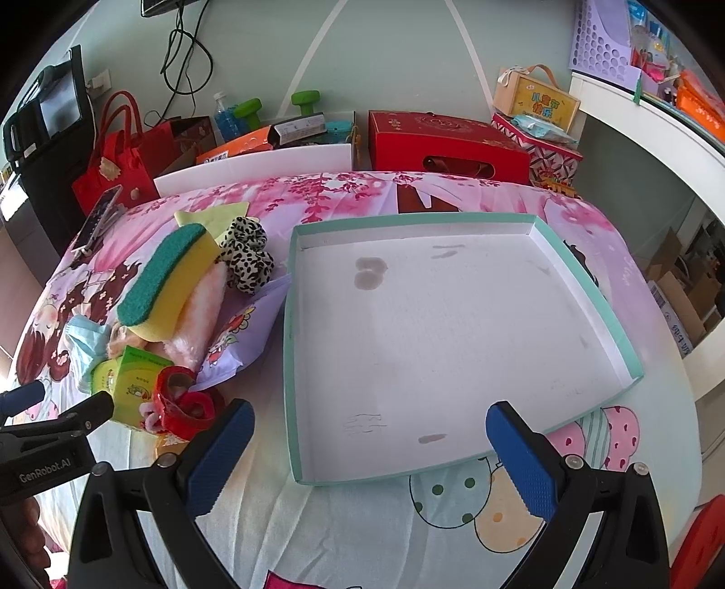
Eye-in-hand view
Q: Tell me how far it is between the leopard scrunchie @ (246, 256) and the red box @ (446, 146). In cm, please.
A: 43.7
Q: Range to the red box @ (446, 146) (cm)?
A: 44.1
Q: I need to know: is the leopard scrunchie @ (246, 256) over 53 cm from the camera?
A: no
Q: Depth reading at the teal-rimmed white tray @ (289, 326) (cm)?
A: 19.2
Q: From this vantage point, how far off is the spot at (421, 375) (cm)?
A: 19.9
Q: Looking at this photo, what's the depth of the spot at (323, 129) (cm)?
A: 49.5
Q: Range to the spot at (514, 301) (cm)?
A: 24.0
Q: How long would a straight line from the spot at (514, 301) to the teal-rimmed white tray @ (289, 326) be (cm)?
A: 20.3
